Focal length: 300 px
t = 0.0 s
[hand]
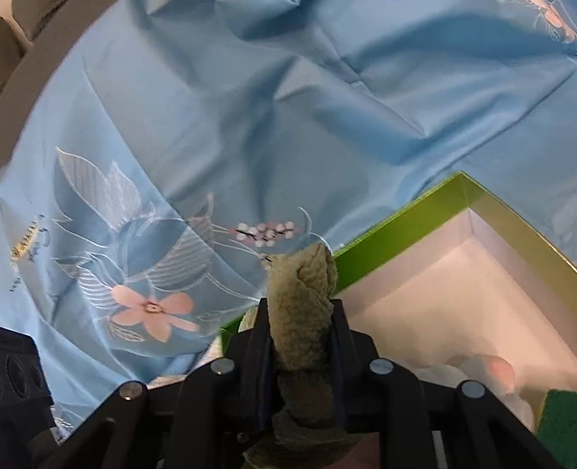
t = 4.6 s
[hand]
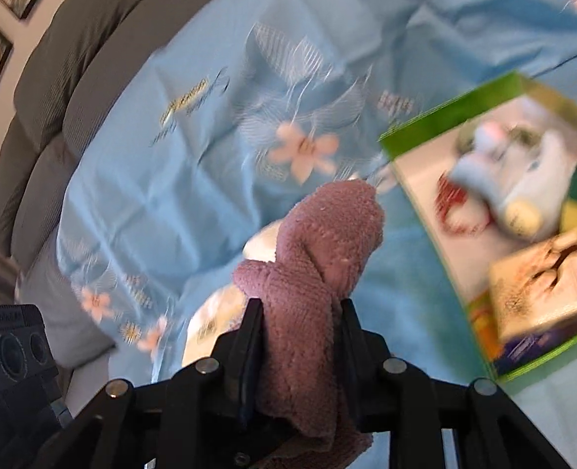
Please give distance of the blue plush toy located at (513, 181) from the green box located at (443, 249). ~10.3cm
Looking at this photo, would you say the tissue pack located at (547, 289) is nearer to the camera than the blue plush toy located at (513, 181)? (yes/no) yes
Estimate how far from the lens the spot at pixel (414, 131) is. ~30.9cm
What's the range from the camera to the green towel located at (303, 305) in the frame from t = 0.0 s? ~10.0cm
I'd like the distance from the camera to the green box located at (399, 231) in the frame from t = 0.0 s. ~19.5cm
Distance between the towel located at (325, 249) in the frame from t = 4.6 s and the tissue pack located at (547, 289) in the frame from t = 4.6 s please ~14.4cm
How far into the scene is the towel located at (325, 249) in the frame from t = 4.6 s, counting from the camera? ~12.0cm
